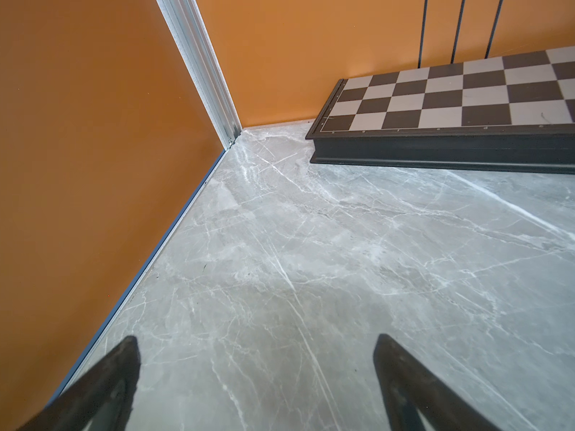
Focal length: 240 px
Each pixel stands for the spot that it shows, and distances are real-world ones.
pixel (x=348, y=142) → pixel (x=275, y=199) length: 11.0 cm
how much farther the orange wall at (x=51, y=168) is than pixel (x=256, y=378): 5.8 cm
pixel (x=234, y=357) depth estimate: 19.9 cm
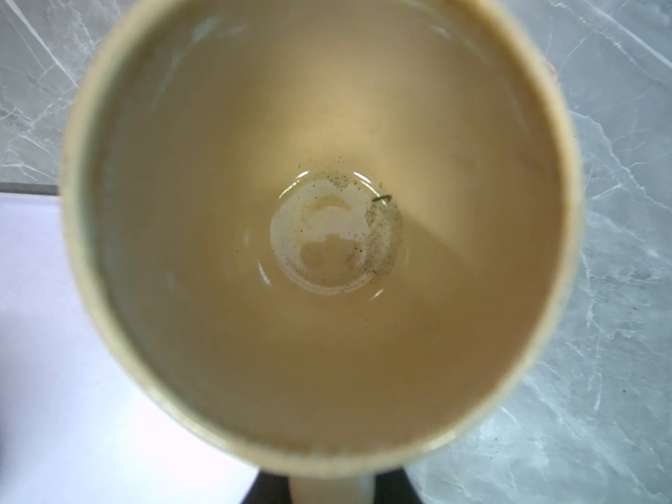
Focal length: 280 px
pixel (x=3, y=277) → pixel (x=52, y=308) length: 4.0 cm
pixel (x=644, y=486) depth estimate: 22.7 cm
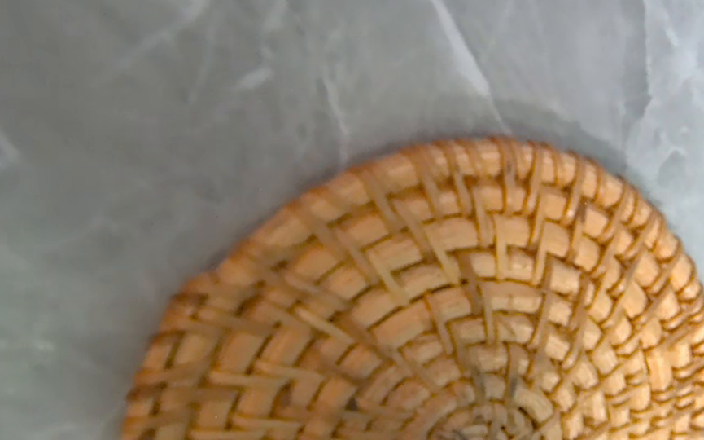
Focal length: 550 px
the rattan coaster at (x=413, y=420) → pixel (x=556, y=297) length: 3.0 cm
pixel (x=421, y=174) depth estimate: 8.2 cm
